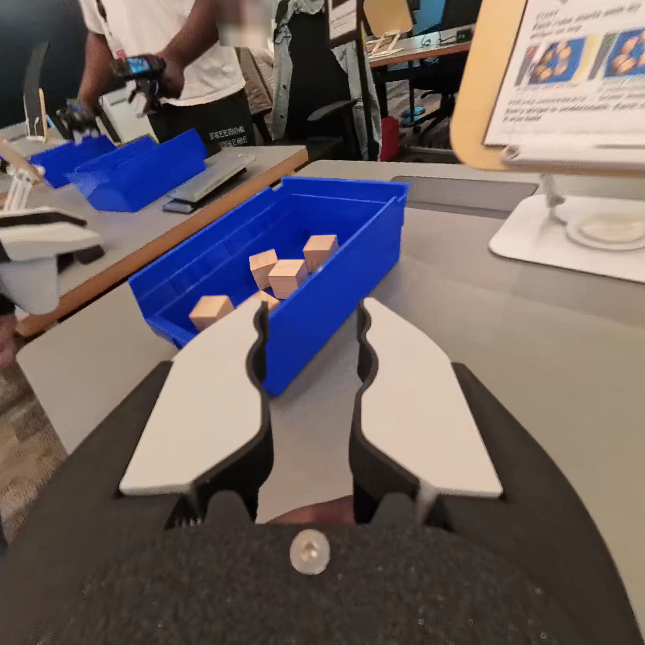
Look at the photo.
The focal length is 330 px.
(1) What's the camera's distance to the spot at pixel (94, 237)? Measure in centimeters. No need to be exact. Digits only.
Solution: 23
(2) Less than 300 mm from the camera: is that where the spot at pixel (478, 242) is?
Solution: No
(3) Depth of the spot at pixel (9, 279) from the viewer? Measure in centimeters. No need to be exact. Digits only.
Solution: 21
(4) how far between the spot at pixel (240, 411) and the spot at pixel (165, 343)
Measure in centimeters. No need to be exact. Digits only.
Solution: 41
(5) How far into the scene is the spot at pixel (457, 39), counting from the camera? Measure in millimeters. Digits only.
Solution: 1896
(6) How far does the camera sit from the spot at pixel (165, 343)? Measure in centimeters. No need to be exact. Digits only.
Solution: 44
